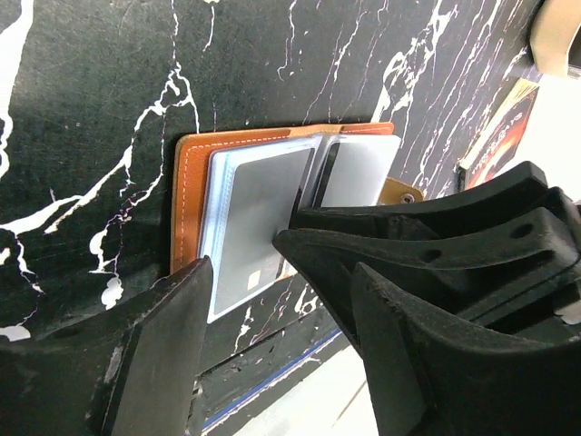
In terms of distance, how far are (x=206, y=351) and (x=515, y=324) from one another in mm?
164

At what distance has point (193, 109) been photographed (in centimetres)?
12.5

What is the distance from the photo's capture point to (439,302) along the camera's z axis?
0.15m

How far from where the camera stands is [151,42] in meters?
0.10

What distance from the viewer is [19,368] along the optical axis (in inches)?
1.82

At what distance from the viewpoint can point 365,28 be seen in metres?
0.17

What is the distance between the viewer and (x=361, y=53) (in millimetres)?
181

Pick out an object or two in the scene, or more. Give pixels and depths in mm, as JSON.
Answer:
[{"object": "brown card holder", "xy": [188, 199], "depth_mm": 137}, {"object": "grey credit card", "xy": [253, 213], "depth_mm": 167}]

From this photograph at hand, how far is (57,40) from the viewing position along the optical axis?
0.283ft

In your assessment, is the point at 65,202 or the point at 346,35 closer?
the point at 65,202

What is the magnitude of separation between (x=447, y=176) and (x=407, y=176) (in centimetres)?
14.5

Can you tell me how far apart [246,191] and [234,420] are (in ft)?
0.81

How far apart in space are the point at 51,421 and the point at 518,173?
0.574ft

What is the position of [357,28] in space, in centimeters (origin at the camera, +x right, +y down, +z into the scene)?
(3.5, -9.2, 16.9)

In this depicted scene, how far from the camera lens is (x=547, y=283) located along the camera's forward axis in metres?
0.12

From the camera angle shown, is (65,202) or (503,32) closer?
(65,202)

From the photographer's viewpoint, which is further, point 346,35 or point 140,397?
point 346,35

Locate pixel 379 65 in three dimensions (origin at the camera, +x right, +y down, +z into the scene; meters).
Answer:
(0.053, -0.087, 0.199)
